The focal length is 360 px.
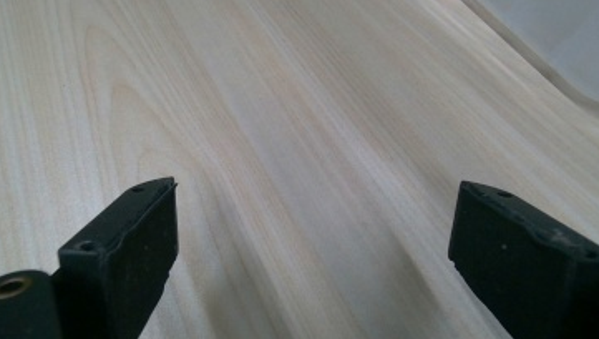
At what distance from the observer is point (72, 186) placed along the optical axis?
5.10 inches

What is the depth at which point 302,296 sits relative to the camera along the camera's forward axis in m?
0.114

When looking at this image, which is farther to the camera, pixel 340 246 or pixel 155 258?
pixel 340 246

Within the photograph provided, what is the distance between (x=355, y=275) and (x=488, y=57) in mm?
113

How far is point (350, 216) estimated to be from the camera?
0.414 ft

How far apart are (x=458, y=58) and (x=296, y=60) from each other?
71 millimetres

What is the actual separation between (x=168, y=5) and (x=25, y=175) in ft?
0.336

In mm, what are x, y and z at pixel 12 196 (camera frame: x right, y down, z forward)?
(-107, 10, 127)

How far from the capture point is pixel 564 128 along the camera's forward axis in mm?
144

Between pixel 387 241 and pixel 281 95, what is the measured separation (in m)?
0.072

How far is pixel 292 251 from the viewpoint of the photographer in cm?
12.0

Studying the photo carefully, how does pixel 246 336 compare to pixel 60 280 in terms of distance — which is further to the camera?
pixel 246 336

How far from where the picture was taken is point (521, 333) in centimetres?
7.2

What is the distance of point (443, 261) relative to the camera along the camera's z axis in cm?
12.0

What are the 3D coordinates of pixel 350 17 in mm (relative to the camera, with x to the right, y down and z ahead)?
(24, -72, 171)

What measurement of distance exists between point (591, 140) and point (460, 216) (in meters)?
0.091

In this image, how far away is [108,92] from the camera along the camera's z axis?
0.150m

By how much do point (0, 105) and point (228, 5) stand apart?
0.111 meters

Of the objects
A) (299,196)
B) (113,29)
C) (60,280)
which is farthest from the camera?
(113,29)

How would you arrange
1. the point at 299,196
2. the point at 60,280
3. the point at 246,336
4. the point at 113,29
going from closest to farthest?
the point at 60,280, the point at 246,336, the point at 299,196, the point at 113,29

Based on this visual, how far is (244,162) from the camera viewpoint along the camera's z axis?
13.5 cm

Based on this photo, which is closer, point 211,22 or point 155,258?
point 155,258

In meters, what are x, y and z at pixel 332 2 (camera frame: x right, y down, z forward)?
(0.016, -0.081, 0.176)
